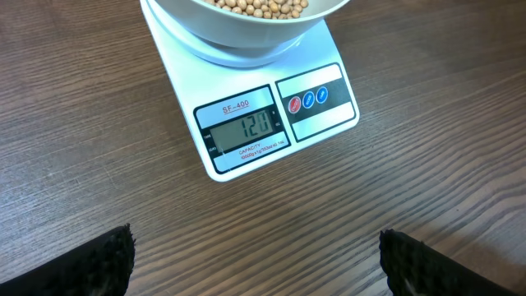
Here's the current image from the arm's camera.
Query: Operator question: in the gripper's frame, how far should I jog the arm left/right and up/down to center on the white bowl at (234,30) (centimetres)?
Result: 1.6 cm to the left, then 6.6 cm up
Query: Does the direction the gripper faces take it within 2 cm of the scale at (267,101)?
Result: yes
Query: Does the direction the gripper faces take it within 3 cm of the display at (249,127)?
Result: yes
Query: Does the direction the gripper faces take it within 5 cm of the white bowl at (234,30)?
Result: no
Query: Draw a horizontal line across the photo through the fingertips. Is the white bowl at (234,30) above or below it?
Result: above
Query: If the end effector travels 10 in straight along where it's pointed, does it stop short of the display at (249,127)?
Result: no
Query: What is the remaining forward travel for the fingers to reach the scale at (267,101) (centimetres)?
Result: about 14.7 cm
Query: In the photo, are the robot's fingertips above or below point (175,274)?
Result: above
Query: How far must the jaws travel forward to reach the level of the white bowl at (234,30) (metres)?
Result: about 0.095 m
